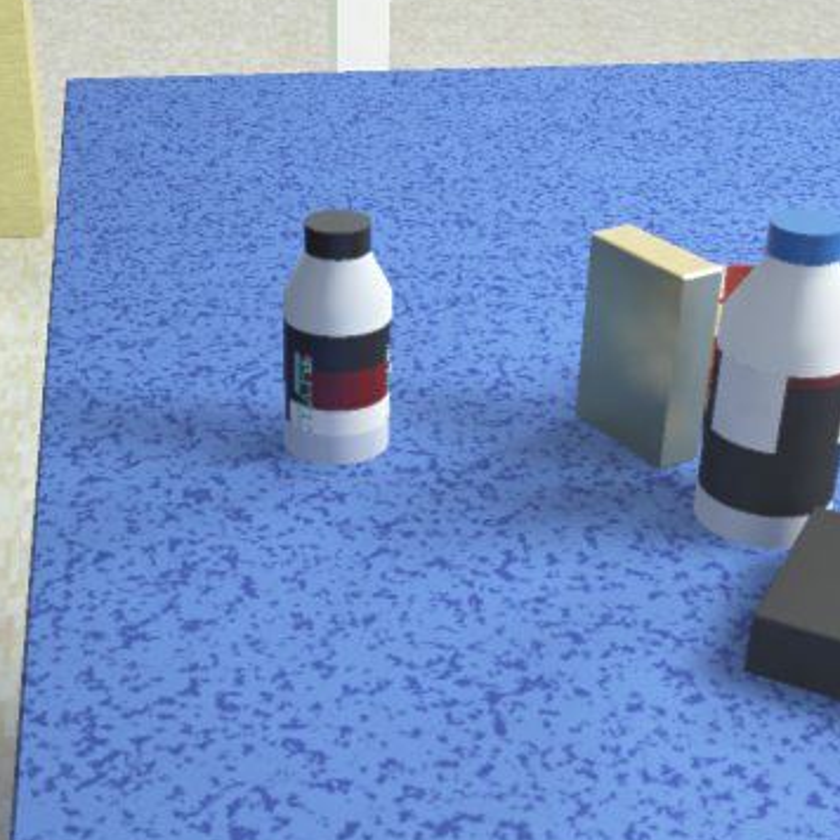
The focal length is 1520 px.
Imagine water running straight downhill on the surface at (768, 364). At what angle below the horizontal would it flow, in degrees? Approx. 90 degrees
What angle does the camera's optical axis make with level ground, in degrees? Approx. 27 degrees
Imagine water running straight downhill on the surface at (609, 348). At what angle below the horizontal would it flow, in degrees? Approx. 90 degrees
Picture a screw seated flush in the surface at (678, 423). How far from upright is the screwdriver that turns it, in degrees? Approx. 89 degrees
